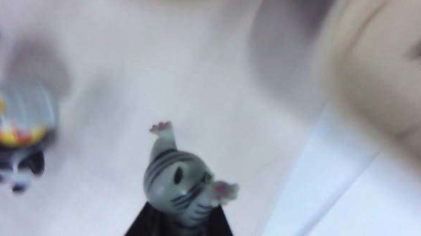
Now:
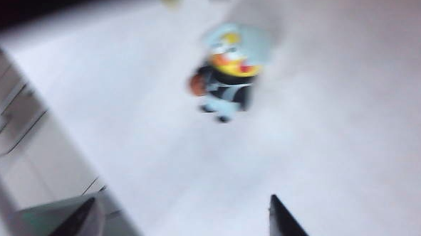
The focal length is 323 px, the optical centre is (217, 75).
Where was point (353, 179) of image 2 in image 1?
hidden
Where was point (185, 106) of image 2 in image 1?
out of view
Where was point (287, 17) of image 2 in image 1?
[74, 62]
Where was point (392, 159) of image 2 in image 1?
hidden
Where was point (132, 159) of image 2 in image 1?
out of view
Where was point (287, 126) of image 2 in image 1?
[92, 176]
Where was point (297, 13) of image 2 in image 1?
[84, 57]
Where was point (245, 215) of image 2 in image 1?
out of view
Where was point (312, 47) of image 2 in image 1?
[105, 92]
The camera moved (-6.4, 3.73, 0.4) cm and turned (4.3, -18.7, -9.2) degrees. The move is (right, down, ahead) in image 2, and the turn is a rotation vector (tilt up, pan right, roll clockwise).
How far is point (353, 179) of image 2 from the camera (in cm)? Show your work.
In image 1: hidden, so can't triangulate
Depth by eye ≈ 19.1 cm
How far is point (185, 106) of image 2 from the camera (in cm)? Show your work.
In image 1: out of view, so can't triangulate
Depth by eye ≈ 23.0 cm
